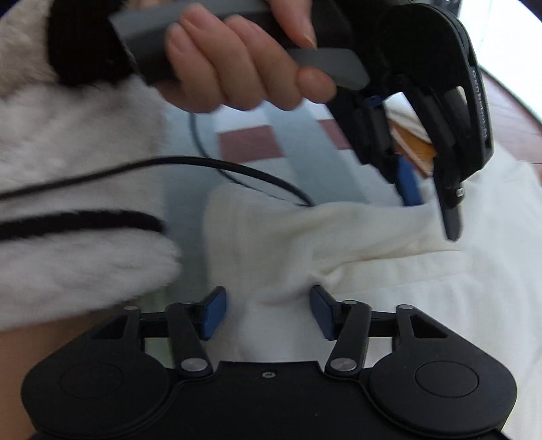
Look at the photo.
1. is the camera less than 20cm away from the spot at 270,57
Yes
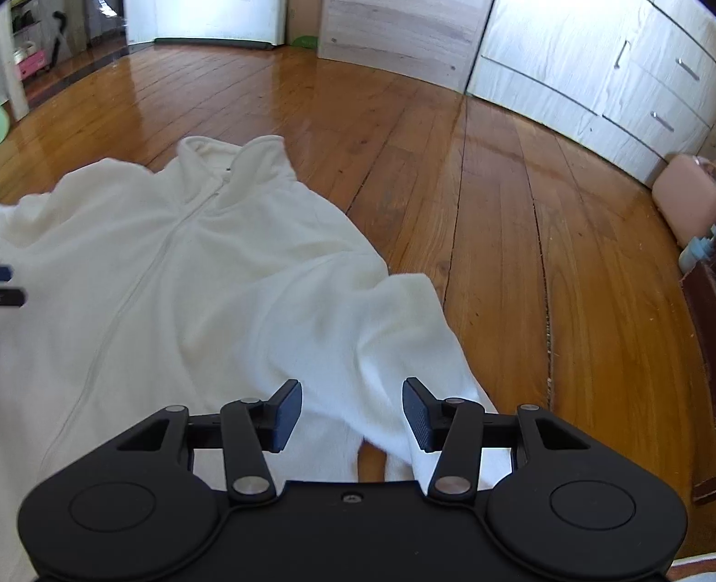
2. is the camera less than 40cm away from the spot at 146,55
No
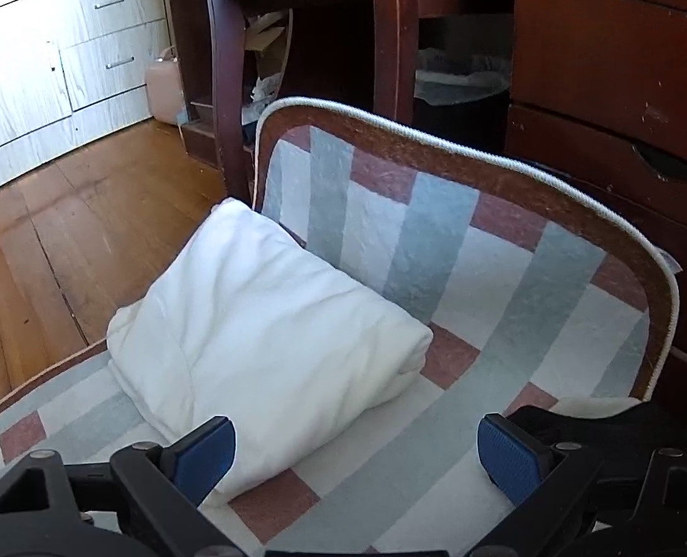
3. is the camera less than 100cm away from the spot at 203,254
Yes
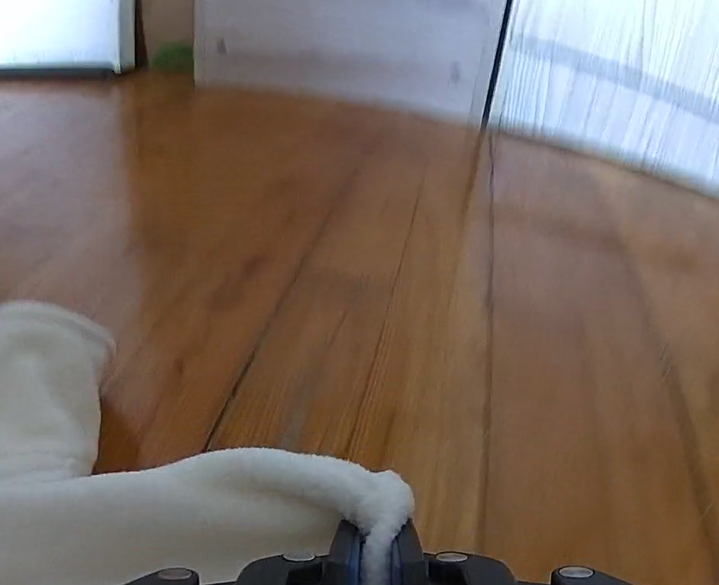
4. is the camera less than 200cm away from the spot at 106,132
Yes
